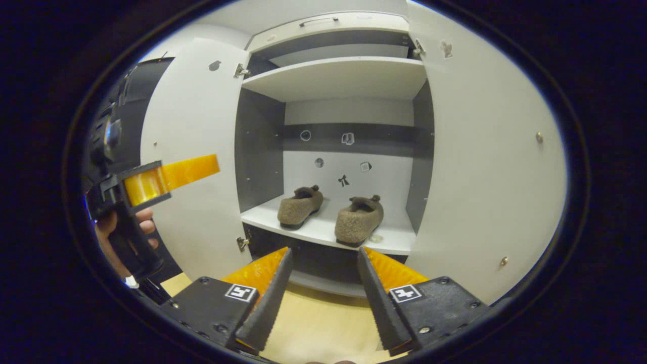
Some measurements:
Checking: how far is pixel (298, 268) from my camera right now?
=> 0.448 meters
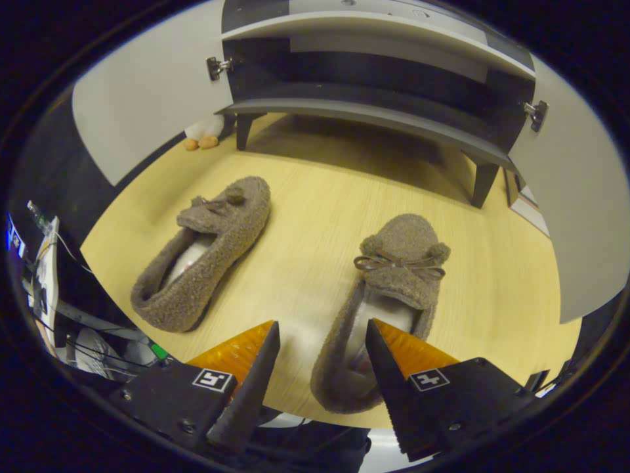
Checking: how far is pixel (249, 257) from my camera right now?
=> 0.238 meters
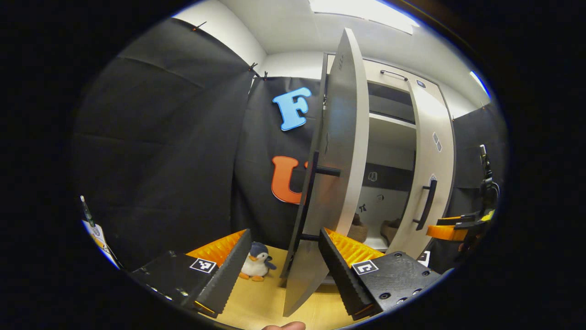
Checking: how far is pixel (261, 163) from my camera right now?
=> 0.949 meters
